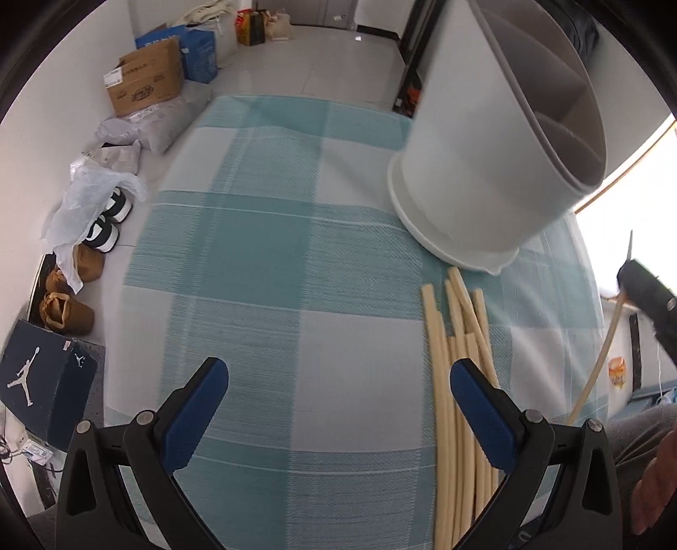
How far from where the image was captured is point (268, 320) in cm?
13.0

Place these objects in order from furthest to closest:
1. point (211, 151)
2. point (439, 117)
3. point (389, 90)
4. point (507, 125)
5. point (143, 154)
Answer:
point (389, 90)
point (143, 154)
point (211, 151)
point (439, 117)
point (507, 125)

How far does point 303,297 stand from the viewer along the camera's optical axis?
13.7cm

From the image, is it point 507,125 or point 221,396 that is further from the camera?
point 221,396

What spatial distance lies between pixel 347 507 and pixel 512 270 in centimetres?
19.5

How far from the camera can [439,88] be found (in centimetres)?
8.5

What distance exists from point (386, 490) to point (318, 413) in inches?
2.35

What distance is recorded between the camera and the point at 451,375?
0.10 m

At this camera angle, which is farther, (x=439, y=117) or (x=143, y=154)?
(x=143, y=154)

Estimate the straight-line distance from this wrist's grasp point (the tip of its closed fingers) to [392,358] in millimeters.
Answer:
30

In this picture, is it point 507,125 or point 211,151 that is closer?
point 507,125

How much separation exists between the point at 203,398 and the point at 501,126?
0.15 metres

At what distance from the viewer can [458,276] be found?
0.493 ft

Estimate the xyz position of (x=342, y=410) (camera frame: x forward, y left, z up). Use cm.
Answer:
(12.0, -0.3, -6.1)

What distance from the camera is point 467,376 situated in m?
0.09

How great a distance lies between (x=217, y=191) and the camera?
5.90 inches

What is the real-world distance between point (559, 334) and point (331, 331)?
0.630 feet

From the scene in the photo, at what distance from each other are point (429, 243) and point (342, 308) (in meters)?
0.06

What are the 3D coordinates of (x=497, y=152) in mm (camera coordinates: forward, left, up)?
(78, -62, 53)

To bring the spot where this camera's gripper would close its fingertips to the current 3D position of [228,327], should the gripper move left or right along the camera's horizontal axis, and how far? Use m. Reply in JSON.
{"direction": "left", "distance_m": 0.056}

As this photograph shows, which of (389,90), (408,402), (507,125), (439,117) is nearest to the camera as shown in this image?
(507,125)

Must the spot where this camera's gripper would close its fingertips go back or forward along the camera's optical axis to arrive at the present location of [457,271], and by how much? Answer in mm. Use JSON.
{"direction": "forward", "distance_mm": 21}

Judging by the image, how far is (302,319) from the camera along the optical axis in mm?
133

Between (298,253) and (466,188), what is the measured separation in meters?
0.10

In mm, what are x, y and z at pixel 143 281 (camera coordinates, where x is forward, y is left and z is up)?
(122, 114, 4)

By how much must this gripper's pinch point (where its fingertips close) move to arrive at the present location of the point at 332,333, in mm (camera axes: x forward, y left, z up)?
(3, 2, 12)

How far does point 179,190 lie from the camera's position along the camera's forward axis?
0.478 ft
